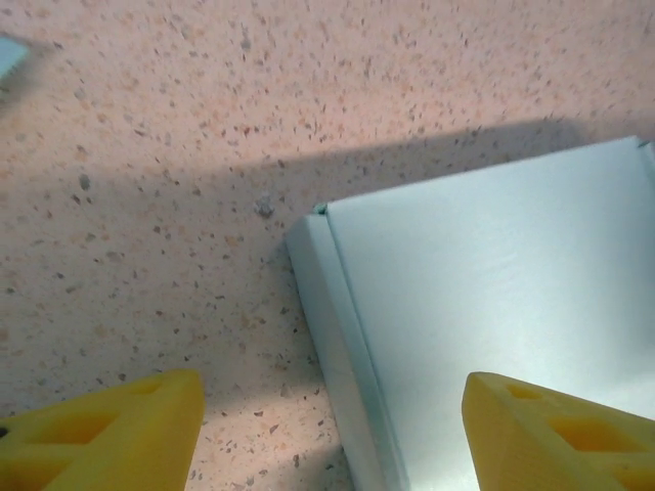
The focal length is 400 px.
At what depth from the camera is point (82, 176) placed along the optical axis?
14.0 cm

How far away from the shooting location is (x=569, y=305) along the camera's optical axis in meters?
0.139

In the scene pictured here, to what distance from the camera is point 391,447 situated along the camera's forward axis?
0.113 meters

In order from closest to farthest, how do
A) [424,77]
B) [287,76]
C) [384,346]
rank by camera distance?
[384,346], [287,76], [424,77]

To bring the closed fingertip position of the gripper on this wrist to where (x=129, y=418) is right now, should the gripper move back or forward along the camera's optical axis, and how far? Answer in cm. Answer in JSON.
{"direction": "back", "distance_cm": 2.6}

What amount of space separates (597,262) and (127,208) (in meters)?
0.173

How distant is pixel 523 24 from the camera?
21.7 cm

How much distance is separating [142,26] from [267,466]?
174 millimetres

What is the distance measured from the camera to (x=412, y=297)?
0.122 metres

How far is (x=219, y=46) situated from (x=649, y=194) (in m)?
0.186

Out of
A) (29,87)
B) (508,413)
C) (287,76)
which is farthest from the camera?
(287,76)

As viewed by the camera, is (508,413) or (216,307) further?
(216,307)

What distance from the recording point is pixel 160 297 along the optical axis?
14.0cm

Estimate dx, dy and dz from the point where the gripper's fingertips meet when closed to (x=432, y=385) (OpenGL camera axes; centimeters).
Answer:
(3.0, -0.8, -2.6)

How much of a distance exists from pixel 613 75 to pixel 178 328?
0.270 metres

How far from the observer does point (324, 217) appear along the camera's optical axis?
0.390 ft

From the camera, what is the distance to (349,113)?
175mm

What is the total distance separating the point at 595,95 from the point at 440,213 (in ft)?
0.538

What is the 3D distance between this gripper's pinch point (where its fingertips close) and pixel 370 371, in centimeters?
2.4

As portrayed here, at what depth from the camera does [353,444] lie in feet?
0.435

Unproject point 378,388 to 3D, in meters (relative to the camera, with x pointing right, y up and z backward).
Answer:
(0.015, -0.041, -0.114)

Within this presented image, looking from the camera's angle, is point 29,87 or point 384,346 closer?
point 384,346

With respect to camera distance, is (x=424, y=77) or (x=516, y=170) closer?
(x=516, y=170)

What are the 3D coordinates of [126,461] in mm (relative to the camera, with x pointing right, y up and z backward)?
(-31, -34, -61)

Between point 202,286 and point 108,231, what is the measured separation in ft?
0.123

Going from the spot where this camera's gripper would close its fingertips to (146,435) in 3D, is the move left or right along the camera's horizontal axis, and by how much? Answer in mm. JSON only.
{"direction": "left", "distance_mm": 32}

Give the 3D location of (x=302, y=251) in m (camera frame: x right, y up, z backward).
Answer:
(-0.008, -0.002, -0.133)
